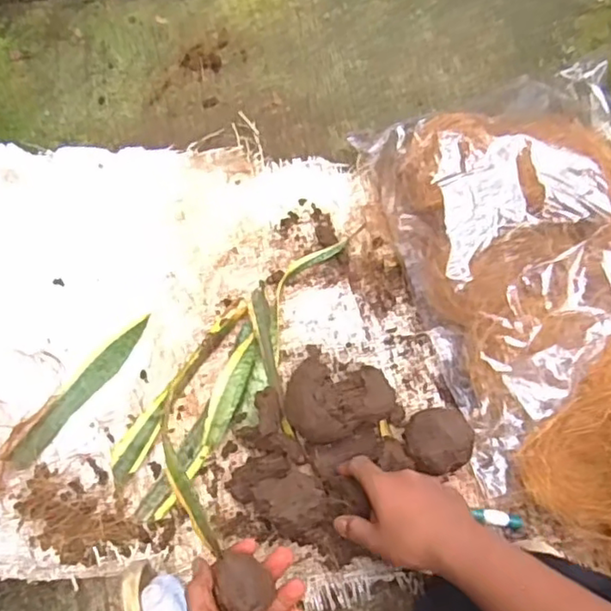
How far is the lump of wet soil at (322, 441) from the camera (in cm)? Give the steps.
Edges: (368, 365), (276, 537)
Physical span ≈ 19.7 cm
Span in the image = √((368 − 276)² + (537 − 365)²) = 195 px
Focal length ≈ 620 px
Depth = focal length × physical span ÷ span in the image = 620 × 19.7 ÷ 195 = 62.6 cm
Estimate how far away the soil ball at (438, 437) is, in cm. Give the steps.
Edges: (403, 440), (474, 440)
Physical span ≈ 7.3 cm
Span in the image = 474 − 403 = 71 px
Depth = focal length × physical span ÷ span in the image = 620 × 7.3 ÷ 71 = 63.7 cm
